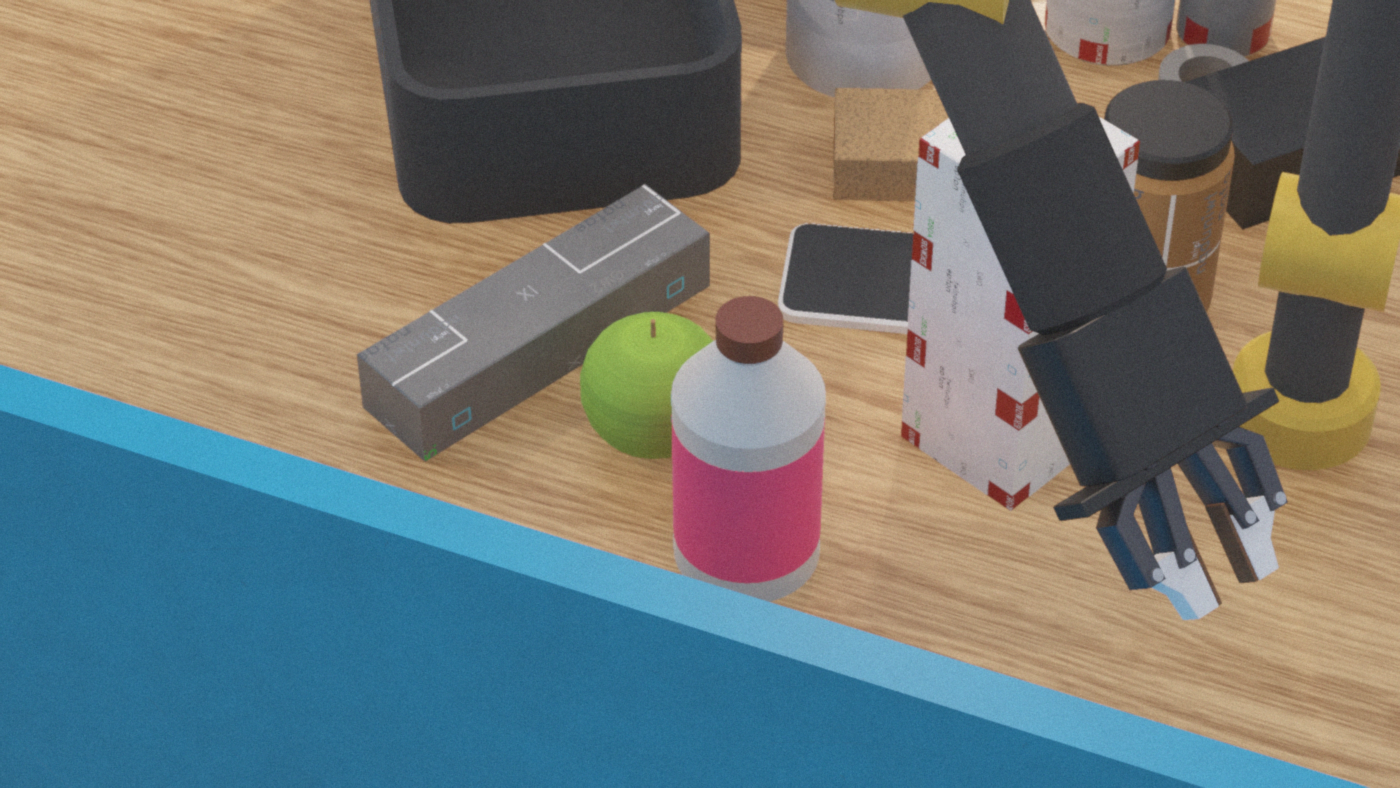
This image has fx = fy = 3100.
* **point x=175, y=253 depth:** 5.3 ft
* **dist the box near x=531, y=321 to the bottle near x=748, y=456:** 0.6 ft
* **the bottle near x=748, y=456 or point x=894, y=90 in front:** the bottle near x=748, y=456
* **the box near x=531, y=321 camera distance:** 5.0 ft
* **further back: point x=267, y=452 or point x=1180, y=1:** point x=1180, y=1
